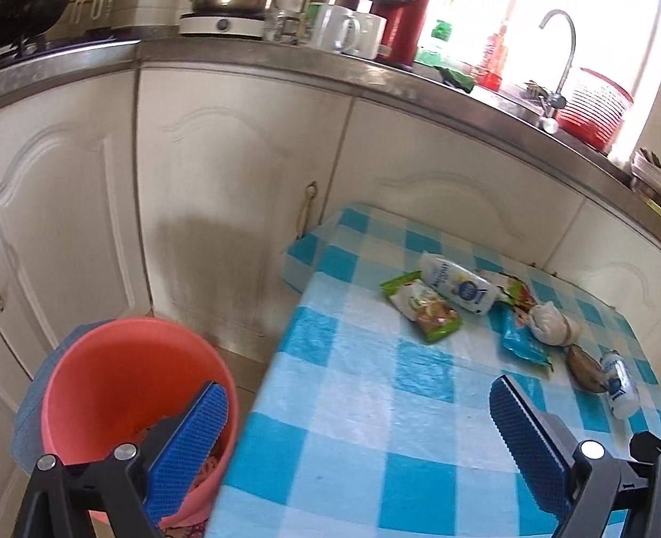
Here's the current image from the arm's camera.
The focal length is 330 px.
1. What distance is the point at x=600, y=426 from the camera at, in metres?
It's 0.236 metres away.
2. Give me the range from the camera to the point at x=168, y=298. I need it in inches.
The camera is 30.8 inches from the point at x=168, y=298.
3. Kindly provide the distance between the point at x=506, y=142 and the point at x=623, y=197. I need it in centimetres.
I get 22.9 centimetres.
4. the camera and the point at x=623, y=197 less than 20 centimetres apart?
No.
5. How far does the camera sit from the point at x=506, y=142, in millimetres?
I'd say 396 millimetres.
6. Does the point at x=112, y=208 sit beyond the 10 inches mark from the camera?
Yes.
